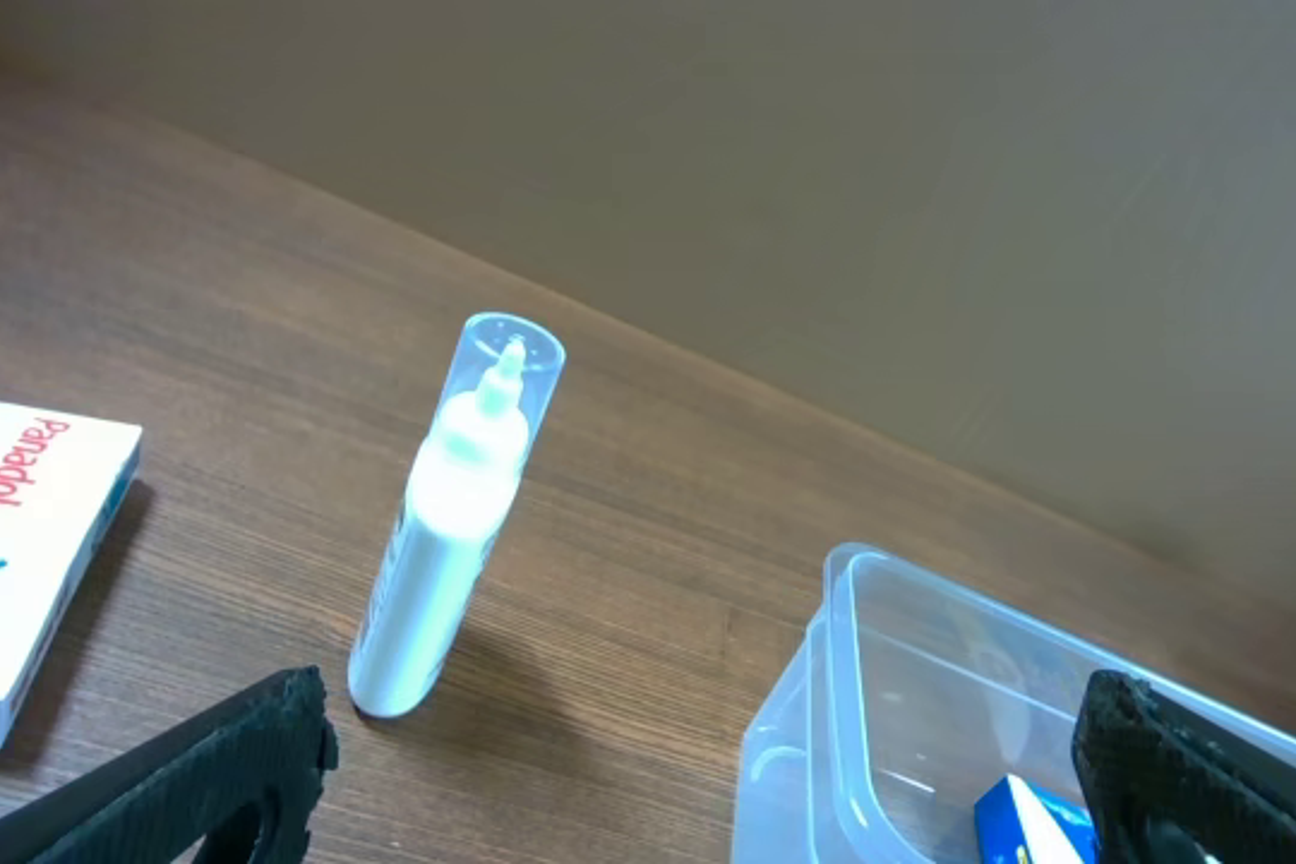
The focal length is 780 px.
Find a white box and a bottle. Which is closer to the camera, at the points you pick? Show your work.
White box: at (37, 466), depth: about 24.8 cm
Bottle: at (505, 370), depth: about 22.1 cm
Depths: 22.1 < 24.8
Answer: bottle
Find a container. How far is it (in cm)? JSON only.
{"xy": [922, 706], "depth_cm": 31.3}
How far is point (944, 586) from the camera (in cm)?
28.4
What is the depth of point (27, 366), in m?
0.315
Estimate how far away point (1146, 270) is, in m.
0.564
